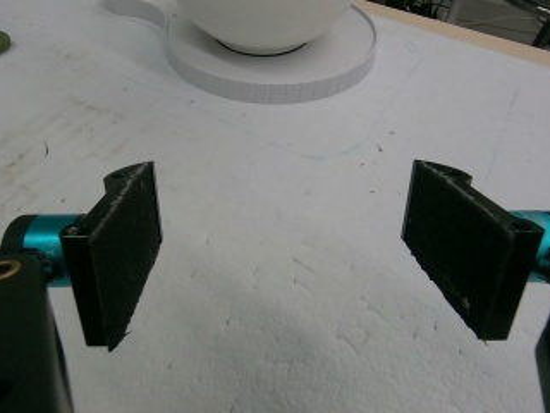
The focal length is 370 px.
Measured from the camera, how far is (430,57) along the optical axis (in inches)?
11.89

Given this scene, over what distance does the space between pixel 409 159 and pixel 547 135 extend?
0.096 meters

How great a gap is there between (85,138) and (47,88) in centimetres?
6.7

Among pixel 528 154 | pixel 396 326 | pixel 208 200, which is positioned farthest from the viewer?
pixel 528 154

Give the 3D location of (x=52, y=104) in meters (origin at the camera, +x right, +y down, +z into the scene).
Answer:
(-0.149, -0.068, 0.239)

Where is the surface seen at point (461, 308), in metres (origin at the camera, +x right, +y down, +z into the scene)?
(0.043, 0.024, 0.090)

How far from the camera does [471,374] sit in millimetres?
147

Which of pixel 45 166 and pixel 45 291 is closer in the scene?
pixel 45 291

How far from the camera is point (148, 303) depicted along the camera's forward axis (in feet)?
0.514

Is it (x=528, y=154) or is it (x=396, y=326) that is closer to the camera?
(x=396, y=326)

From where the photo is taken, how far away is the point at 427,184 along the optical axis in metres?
0.103

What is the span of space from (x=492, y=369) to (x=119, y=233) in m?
0.147

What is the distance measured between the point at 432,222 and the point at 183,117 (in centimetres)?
18.0

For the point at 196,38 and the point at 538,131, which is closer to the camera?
the point at 538,131

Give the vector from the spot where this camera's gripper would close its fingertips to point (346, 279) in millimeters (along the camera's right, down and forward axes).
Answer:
(30, 26, 57)

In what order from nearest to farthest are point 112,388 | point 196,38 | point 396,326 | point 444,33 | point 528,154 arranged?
point 112,388 → point 396,326 → point 528,154 → point 196,38 → point 444,33

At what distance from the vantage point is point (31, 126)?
224 millimetres

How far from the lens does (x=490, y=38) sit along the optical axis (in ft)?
1.094

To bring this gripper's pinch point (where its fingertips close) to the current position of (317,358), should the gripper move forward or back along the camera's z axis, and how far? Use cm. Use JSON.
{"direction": "forward", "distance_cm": 3.4}

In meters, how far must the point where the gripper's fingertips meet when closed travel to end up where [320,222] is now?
0.079

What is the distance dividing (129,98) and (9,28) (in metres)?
0.160

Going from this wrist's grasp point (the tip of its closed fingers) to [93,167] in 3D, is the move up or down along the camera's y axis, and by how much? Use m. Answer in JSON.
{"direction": "up", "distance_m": 0.028}

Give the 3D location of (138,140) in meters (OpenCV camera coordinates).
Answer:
(-0.083, -0.040, 0.221)

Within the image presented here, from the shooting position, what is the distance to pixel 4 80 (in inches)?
10.02

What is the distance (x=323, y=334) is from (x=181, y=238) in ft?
0.259

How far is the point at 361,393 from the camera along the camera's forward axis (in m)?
0.140

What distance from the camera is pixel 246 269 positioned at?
17.0cm
